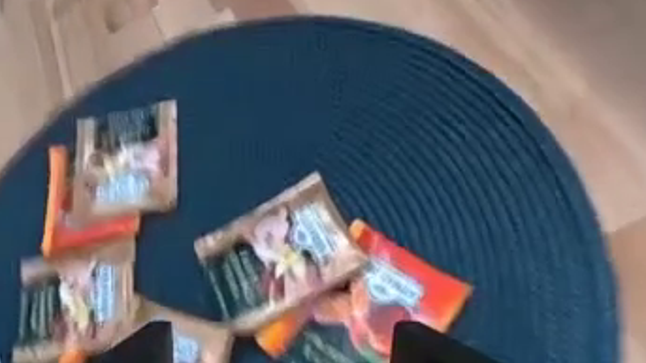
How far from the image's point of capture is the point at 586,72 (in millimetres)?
318

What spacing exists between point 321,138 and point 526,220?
11.3cm

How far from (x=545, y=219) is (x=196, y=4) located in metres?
0.272

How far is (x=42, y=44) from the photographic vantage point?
1.496 ft

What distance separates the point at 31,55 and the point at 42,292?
21.5cm

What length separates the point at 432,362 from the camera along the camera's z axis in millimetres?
89

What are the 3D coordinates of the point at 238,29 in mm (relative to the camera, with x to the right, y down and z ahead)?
(-56, -98, 400)

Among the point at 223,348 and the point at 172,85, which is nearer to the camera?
the point at 223,348

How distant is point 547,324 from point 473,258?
1.61 inches

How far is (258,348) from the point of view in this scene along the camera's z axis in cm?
28.2

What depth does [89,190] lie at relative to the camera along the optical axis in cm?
35.4

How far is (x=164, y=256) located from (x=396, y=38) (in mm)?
178

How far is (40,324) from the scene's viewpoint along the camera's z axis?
0.316 metres

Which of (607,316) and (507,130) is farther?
(507,130)

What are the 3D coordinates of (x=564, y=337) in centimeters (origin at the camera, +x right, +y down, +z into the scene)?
(9.5, 6.3, 25.4)

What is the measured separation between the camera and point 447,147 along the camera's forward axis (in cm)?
31.4

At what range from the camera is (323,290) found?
0.286 m

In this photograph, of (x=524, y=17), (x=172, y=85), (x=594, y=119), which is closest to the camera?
(x=594, y=119)

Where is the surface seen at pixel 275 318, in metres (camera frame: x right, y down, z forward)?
(-0.023, 0.065, 0.284)

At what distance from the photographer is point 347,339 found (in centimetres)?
27.1

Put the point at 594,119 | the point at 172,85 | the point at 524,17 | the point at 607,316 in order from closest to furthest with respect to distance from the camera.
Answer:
the point at 607,316, the point at 594,119, the point at 524,17, the point at 172,85

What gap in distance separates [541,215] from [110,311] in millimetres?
215

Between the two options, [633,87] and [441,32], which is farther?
[441,32]
